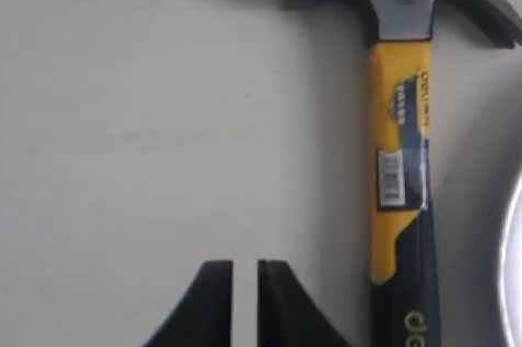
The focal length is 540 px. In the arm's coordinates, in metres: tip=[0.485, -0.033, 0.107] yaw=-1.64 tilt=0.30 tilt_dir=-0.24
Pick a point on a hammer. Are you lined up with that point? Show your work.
Hammer: at (401, 138)
Spot straight below the gripper: (232, 209)
Offset right in the image ≈ 0.071 m
Offset up in the image ≈ 0.033 m
Image right, in the arm's axes = (cos(yaw), sin(yaw)) = (cos(-1.64), sin(-1.64)) = (-0.069, -0.998)
Image up, in the arm's axes = (-sin(yaw), cos(yaw)) = (0.998, -0.069)
Move = offset right × image right + offset up × image up = 0.071 × (-0.069, -0.998) + 0.033 × (0.998, -0.069) = (0.028, -0.073) m
New position = tip + move = (0.485, -0.033) + (0.028, -0.073) = (0.513, -0.106) m
Distance to move = √(0.028² + (-0.073)²) = 0.078 m
Lined up (within 0.02 m)? 0.078 ≥ 0.02, so no
